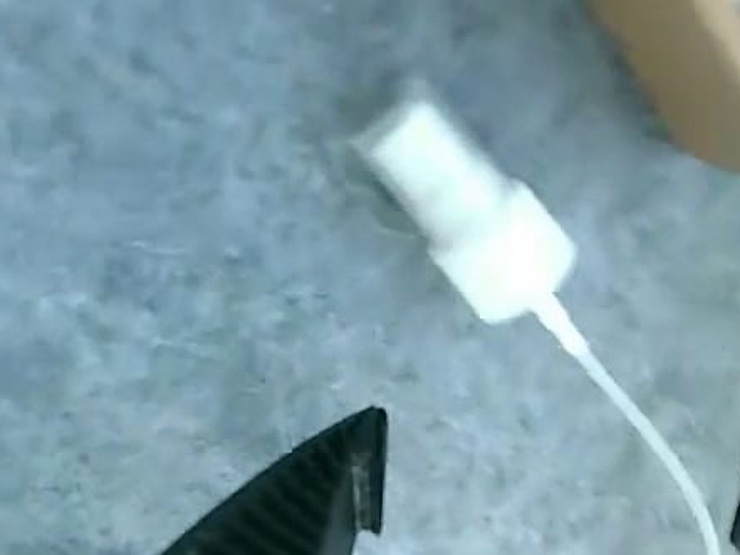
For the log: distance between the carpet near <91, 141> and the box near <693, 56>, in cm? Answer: 10.2
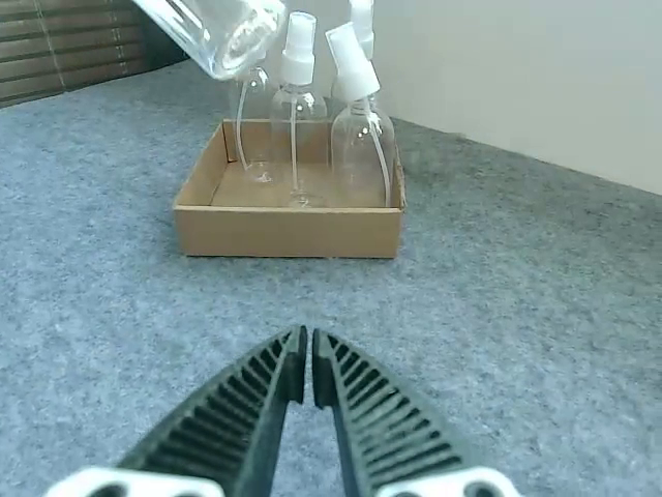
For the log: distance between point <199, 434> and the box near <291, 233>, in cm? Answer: 23.2
